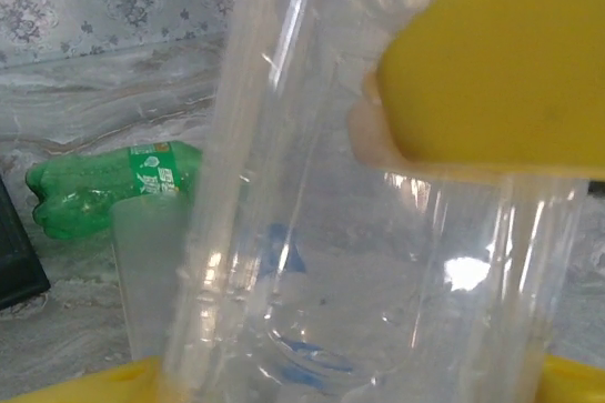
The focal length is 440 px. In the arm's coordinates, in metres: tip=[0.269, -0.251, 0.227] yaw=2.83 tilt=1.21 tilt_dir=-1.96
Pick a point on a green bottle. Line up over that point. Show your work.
Green bottle: pixel (98, 185)
Going straight down, the gripper lands: below the picture
Offset right in the picture ≈ -0.147 m
Offset up in the picture ≈ 0.184 m
Picture right, in the arm's axes = (cos(yaw), sin(yaw)) = (cos(2.83), sin(2.83)) = (-0.952, 0.307)
Picture up, in the arm's axes = (-sin(yaw), cos(yaw)) = (-0.307, -0.952)
Move = offset right × picture right + offset up × picture up = -0.147 × (-0.952, 0.307) + 0.184 × (-0.307, -0.952) = (0.083, -0.220) m
New position = tip + move = (0.269, -0.251) + (0.083, -0.220) = (0.352, -0.471) m
Length of the move = √(0.083² + (-0.220)²) = 0.235 m
Already lined up (within 0.02 m)? 0.235 ≥ 0.02, so no
